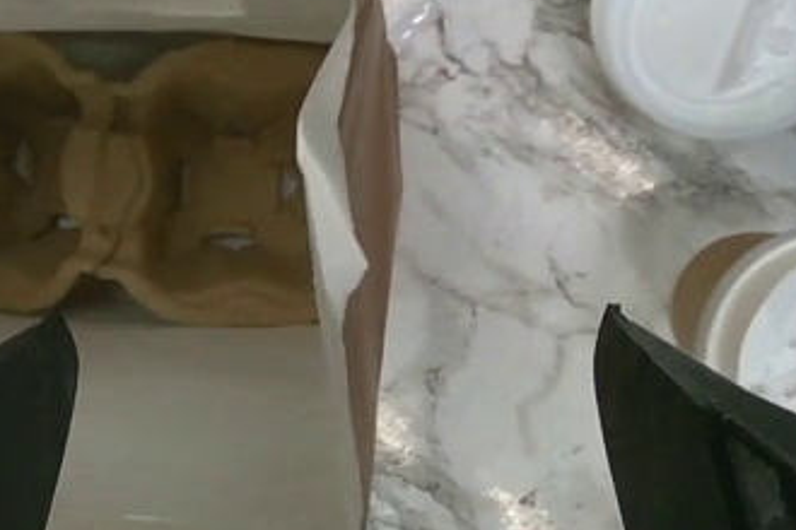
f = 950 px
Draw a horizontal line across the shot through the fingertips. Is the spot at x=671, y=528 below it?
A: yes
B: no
A
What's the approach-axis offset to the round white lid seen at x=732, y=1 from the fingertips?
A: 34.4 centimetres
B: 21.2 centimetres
B
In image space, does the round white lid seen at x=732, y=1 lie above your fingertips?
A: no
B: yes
B
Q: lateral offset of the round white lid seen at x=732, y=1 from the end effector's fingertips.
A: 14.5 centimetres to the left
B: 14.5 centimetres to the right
B
